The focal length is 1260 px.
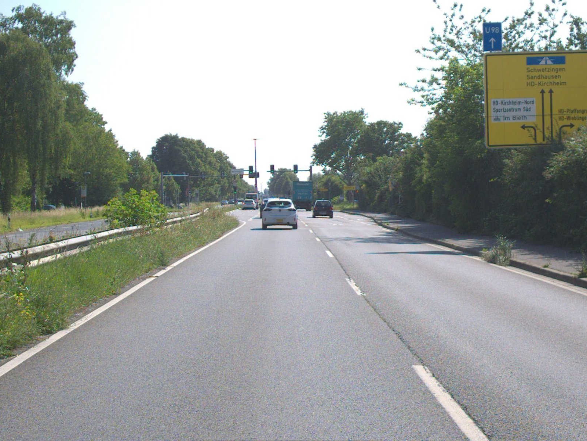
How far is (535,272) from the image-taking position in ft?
84.7

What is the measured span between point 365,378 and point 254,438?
8.82 ft

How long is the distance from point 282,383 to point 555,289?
1176cm

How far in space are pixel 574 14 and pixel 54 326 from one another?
43.1 meters

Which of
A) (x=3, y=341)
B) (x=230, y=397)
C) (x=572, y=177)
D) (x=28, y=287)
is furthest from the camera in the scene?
(x=572, y=177)

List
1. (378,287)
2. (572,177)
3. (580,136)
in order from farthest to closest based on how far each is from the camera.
(580,136)
(572,177)
(378,287)

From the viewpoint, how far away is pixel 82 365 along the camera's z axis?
1129 centimetres

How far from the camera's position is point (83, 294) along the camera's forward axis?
15.8 metres

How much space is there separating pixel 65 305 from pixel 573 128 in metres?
28.4

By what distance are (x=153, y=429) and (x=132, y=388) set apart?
6.02ft

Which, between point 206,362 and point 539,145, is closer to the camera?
point 206,362

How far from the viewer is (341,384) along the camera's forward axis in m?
10.3

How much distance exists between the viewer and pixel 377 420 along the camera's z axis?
864cm

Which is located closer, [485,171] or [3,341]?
[3,341]

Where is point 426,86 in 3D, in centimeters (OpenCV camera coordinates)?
(572, -568, 5396)

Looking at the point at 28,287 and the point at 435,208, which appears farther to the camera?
the point at 435,208

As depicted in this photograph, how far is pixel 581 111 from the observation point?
39705 mm

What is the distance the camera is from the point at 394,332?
14.2 m

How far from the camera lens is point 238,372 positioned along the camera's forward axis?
10956 millimetres

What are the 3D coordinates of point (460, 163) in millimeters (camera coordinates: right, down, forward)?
(6606, -2245, 49851)

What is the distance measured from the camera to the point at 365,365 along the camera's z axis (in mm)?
11476

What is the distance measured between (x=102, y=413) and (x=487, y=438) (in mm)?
2803

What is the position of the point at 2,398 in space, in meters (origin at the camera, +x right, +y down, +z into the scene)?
(-2.20, 1.33, 9.50)
